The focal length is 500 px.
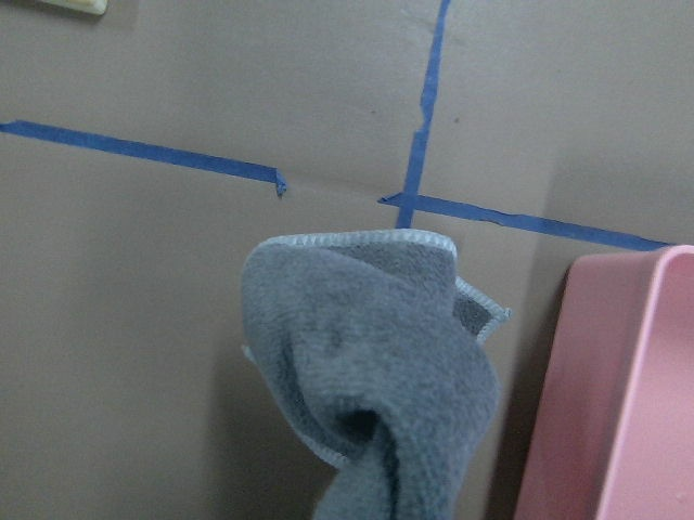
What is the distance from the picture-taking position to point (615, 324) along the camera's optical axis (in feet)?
0.86

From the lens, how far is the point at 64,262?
328 millimetres

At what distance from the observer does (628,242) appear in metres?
0.34

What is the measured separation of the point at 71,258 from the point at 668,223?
401mm

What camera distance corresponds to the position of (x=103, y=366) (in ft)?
1.09

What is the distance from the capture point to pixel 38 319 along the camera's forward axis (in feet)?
1.08

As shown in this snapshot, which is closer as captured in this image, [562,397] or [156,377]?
[562,397]

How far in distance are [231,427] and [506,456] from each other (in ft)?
0.62

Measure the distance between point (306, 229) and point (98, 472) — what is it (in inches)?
8.53

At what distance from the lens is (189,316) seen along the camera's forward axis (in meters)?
0.33

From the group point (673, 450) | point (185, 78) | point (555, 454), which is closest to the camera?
point (555, 454)

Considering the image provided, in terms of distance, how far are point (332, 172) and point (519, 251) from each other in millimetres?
137

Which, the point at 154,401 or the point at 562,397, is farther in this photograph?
the point at 154,401

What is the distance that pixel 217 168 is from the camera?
1.074ft

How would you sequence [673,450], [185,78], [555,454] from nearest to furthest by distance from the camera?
[555,454] < [185,78] < [673,450]

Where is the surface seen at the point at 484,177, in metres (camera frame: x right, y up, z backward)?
(0.090, 0.054, -0.334)

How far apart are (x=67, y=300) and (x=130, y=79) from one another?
150 mm

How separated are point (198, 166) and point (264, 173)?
4.2cm

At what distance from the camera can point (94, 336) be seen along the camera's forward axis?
33.2cm

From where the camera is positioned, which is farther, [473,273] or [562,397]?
[473,273]

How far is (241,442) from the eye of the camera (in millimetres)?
339

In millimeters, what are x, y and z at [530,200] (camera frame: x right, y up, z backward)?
(122, 39, -336)

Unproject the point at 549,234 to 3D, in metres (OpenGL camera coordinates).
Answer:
(0.135, 0.016, -0.338)
